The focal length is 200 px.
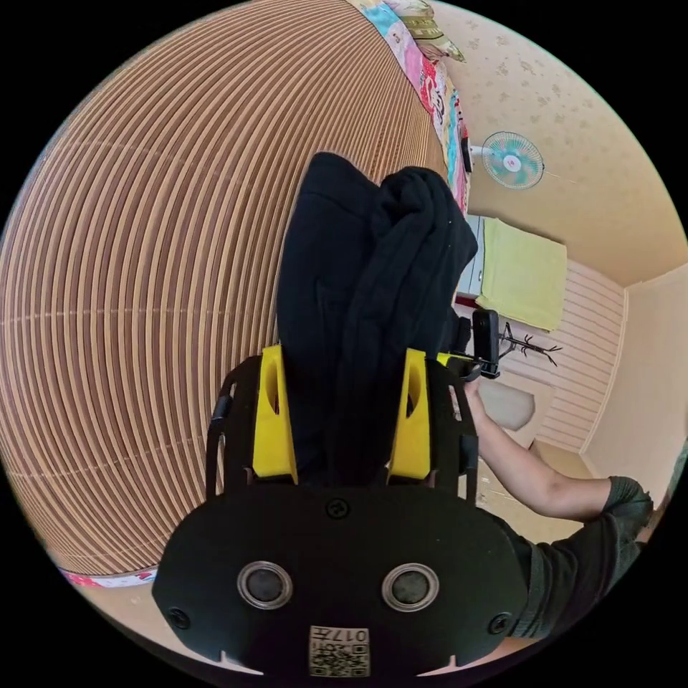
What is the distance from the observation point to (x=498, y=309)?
5.062 ft
